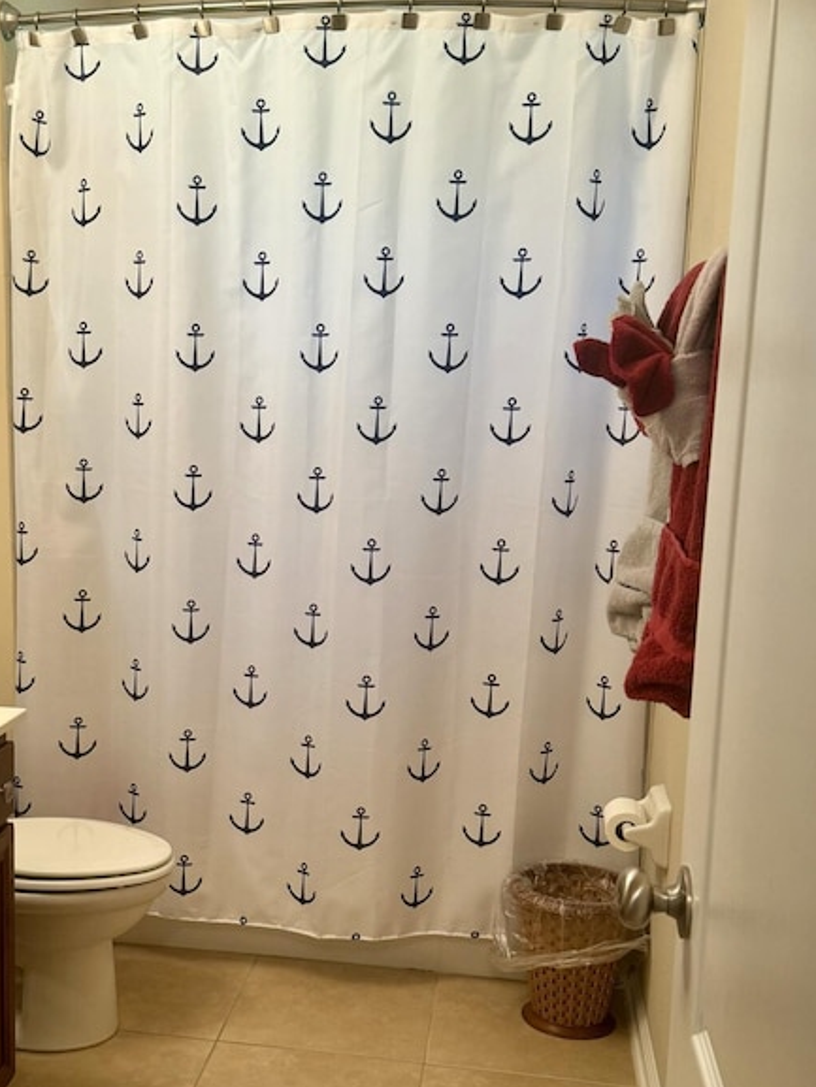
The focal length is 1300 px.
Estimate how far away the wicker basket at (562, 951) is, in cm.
286.9
